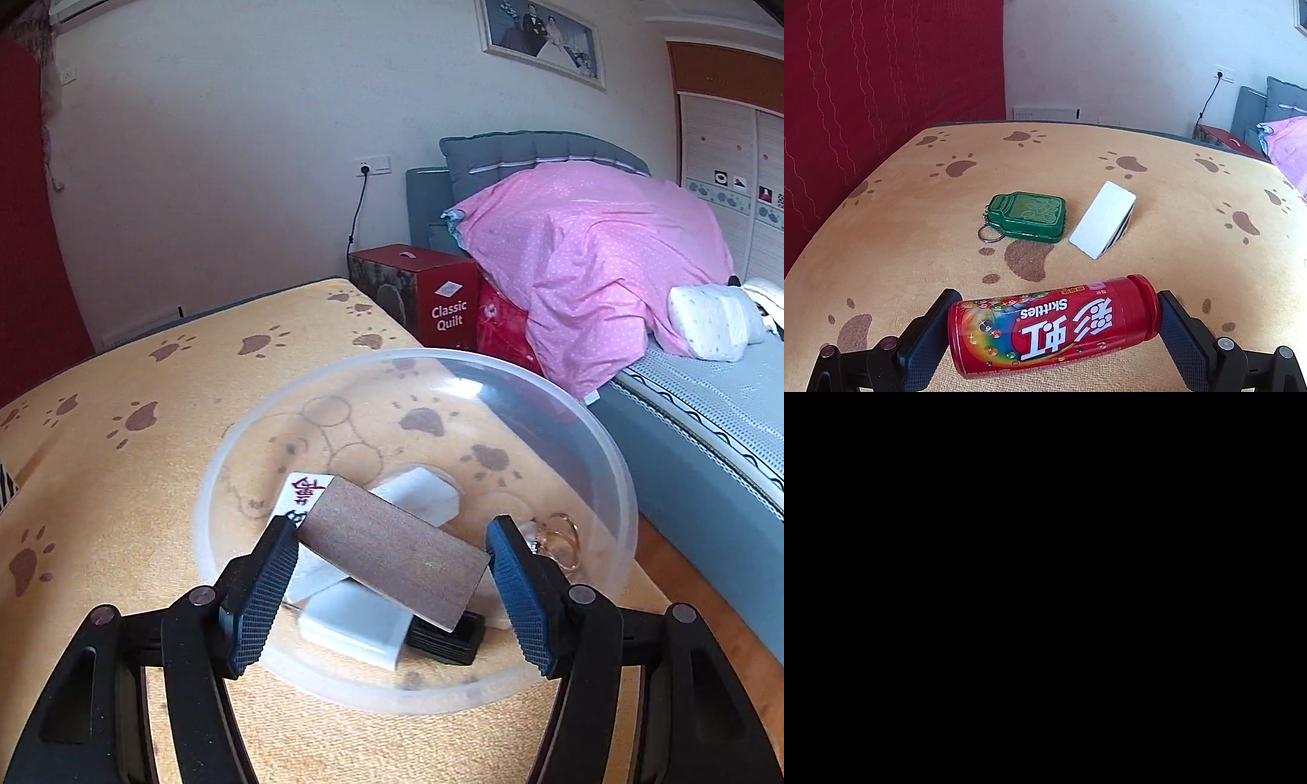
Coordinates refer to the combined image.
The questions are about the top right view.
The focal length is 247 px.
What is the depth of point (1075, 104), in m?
1.36
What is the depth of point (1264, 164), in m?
0.38
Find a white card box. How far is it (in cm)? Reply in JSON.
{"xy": [1102, 219], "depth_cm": 19.0}
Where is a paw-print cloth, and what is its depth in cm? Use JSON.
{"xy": [896, 255], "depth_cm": 18.0}
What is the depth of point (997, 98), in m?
1.14
